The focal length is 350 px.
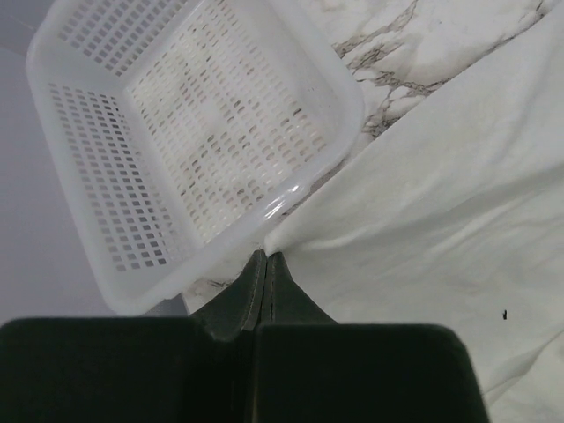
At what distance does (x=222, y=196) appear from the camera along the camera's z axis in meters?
0.372

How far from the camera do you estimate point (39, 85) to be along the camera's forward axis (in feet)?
1.237

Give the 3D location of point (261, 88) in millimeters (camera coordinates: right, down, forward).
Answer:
(-24, -134, 362)

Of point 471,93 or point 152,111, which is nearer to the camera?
point 471,93

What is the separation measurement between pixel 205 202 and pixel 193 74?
0.516 feet

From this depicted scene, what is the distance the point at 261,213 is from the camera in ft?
0.758

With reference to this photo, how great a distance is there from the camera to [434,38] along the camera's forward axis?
0.962 feet

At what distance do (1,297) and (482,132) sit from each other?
37.5cm

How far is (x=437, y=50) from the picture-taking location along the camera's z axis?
292 millimetres

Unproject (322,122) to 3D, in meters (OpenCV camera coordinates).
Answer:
(0.036, -0.089, 0.328)

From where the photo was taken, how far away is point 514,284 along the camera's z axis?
0.238 meters

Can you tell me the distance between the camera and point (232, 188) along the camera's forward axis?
1.202 feet

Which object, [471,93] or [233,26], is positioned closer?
[471,93]

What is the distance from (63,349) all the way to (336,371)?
25mm

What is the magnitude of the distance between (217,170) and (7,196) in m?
0.200

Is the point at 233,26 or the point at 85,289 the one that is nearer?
the point at 85,289

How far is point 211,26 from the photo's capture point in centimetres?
40.3

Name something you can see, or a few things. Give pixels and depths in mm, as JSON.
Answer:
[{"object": "rectangular lattice basket", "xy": [88, 176], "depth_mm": 350}]
